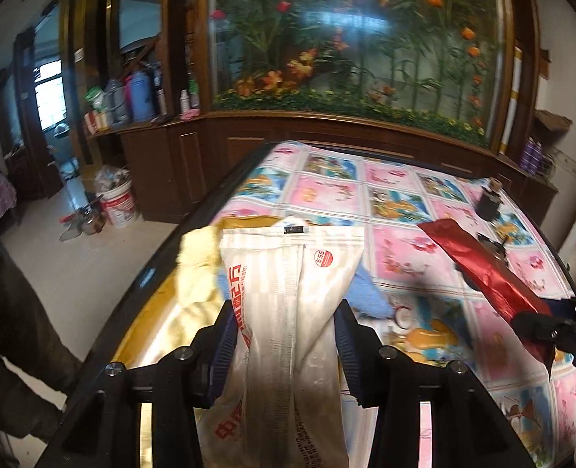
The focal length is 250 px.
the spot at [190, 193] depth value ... 149.5cm
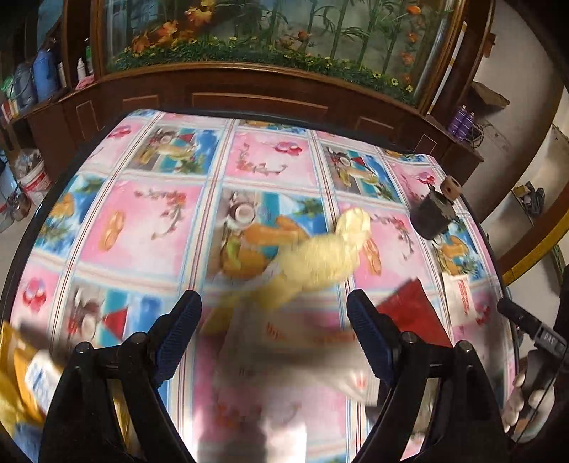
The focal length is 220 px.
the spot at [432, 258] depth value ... 24.8cm
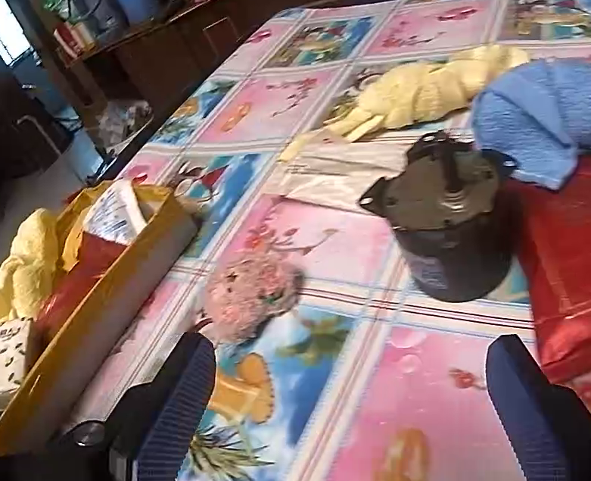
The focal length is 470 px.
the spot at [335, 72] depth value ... 46.4cm
